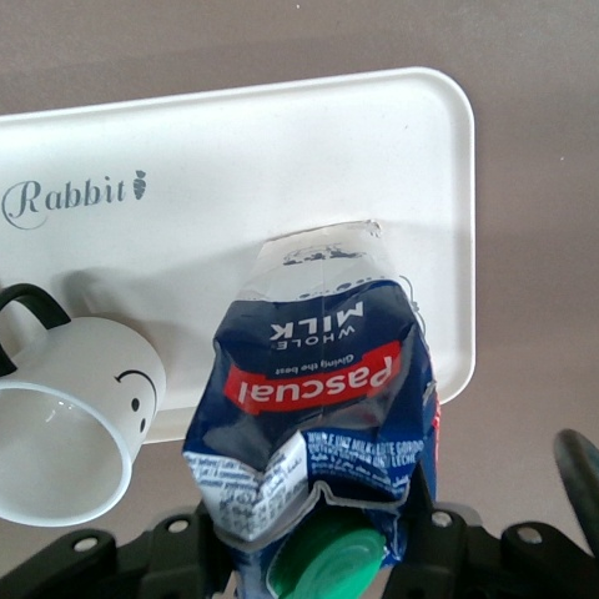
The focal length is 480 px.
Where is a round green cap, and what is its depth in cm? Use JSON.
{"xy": [330, 560], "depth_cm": 11.6}
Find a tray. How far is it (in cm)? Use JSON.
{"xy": [135, 209], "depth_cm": 28.4}
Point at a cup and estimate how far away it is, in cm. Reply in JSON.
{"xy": [46, 436], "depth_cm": 29.7}
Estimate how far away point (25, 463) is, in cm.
27.8
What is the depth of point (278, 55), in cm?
26.0
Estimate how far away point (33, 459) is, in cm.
28.2
